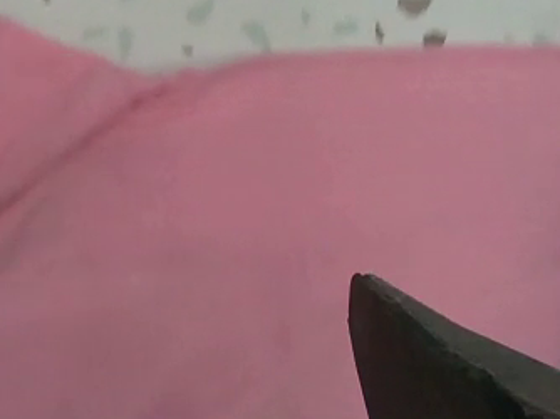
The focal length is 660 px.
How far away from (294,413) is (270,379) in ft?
0.062

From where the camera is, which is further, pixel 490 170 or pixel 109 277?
pixel 490 170

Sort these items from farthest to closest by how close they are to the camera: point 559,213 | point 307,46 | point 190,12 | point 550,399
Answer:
point 559,213 > point 307,46 > point 190,12 > point 550,399

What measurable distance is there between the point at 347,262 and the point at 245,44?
111mm

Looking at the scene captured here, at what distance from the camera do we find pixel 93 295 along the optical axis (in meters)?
0.264

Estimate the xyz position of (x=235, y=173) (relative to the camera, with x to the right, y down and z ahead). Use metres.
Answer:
(-0.020, -0.016, 0.291)

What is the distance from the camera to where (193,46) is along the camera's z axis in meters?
0.286

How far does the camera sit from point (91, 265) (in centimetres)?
26.4

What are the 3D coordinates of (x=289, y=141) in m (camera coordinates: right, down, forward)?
(0.004, -0.031, 0.303)

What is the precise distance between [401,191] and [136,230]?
0.131 m

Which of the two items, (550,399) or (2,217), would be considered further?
(2,217)

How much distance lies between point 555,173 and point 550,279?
0.055 meters

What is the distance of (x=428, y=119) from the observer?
334 millimetres

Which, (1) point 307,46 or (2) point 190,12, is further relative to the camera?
(1) point 307,46

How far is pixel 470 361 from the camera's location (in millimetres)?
98

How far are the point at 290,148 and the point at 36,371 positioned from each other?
0.146 meters

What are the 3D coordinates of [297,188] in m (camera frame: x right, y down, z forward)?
(0.007, -0.010, 0.303)

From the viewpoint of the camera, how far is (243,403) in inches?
11.34

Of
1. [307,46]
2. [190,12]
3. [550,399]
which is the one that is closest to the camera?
[550,399]

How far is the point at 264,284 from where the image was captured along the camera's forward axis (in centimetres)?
29.4

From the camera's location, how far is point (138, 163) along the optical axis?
27.4 cm

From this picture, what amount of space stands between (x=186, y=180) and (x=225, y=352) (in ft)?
0.251

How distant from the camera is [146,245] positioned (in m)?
0.274
